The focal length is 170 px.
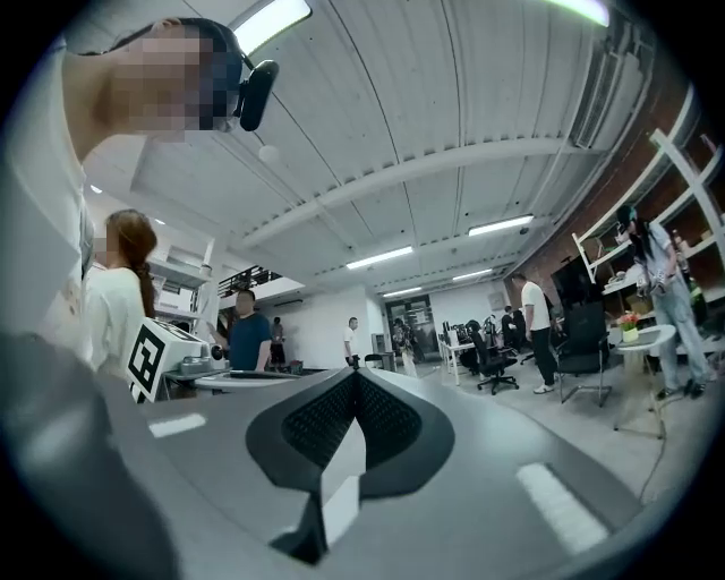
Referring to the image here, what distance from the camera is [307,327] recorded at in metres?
5.499

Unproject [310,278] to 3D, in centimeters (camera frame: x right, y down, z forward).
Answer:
(-126.7, -19.7, 439.8)

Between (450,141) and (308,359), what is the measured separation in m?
6.114

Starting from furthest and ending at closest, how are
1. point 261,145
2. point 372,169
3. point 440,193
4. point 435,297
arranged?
point 435,297
point 440,193
point 372,169
point 261,145

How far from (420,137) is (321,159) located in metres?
1.055

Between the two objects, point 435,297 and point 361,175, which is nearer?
point 361,175

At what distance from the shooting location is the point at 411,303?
18.592 feet

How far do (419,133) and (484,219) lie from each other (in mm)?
2229

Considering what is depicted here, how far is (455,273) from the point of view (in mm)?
4899

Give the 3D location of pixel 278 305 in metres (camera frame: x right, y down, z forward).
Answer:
(-3.061, 0.742, 6.108)

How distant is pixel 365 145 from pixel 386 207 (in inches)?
40.13

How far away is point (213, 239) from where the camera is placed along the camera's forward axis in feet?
6.812

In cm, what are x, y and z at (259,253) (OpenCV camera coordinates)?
(-189.8, -62.0, 299.5)

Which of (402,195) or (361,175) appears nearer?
(361,175)

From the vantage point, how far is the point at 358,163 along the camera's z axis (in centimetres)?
166.1

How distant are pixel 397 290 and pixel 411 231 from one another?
2723 mm

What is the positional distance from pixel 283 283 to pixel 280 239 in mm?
2413

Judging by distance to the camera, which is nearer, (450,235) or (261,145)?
(261,145)

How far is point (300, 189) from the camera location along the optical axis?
1880mm

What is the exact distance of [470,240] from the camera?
3.182 meters

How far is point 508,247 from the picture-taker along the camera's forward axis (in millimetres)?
3825

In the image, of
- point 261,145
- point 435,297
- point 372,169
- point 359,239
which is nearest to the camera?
point 261,145

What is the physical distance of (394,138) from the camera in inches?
54.68
